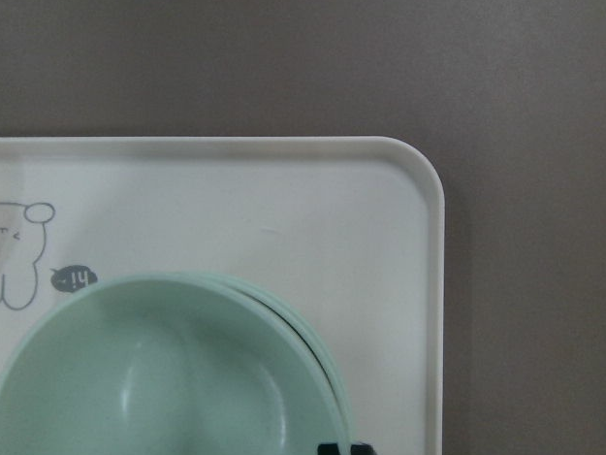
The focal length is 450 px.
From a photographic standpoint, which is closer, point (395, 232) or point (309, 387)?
point (309, 387)

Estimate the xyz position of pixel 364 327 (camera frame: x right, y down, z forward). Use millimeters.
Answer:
(32, 53, 236)

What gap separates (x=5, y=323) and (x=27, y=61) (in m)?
0.157

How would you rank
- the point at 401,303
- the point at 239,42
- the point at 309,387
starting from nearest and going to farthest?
the point at 309,387 < the point at 401,303 < the point at 239,42

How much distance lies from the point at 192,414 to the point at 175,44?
203 mm

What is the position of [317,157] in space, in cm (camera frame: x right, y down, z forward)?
(0.8, -3.8, 24.4)

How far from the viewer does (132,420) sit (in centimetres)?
21.8

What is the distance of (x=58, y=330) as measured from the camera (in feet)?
0.675

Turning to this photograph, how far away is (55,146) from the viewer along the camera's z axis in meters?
0.261

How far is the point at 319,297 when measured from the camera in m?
0.240

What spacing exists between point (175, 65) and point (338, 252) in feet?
0.470

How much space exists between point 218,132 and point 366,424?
17.7 centimetres

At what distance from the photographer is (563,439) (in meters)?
0.224

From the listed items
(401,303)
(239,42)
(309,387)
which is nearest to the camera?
(309,387)

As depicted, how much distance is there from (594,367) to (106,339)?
241mm

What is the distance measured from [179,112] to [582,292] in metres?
0.237

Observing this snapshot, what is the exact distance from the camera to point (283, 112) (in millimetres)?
250

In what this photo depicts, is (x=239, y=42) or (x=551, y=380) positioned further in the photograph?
(x=239, y=42)

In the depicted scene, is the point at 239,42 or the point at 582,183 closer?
the point at 582,183

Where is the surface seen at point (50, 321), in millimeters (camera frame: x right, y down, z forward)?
(-114, 43, 204)

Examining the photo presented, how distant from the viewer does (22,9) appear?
274 mm

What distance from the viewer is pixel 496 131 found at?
9.27 inches

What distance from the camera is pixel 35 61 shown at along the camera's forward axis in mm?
271
